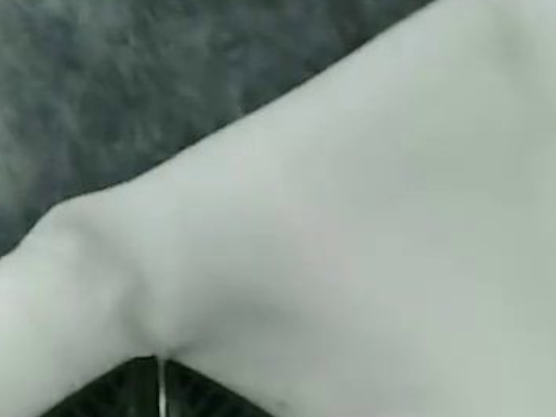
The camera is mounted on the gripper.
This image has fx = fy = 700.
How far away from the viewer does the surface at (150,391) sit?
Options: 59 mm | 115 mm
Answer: 115 mm
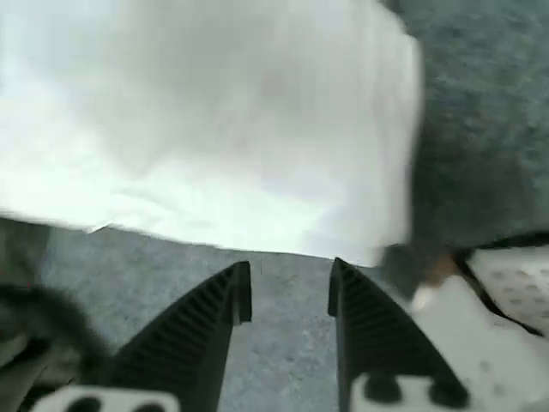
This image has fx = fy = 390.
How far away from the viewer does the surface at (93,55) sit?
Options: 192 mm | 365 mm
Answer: 192 mm
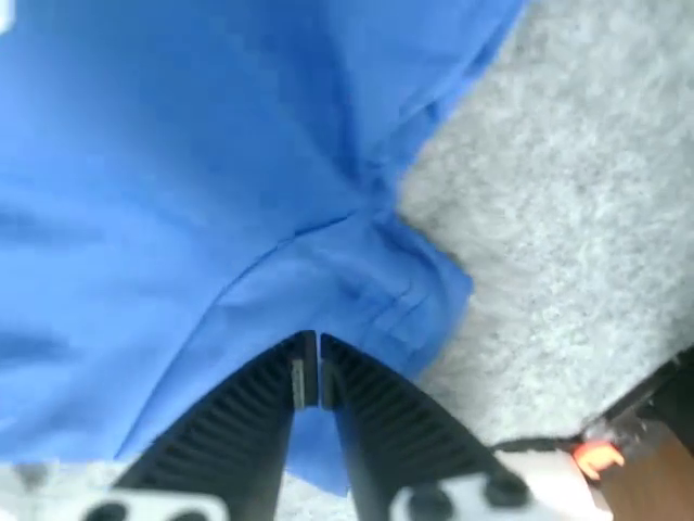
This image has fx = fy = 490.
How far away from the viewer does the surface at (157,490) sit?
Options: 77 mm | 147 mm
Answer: 77 mm
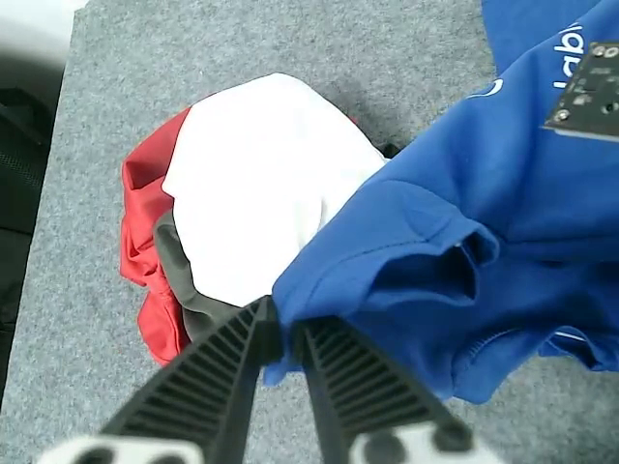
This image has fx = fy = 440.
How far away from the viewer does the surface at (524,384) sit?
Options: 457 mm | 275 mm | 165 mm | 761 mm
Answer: 275 mm
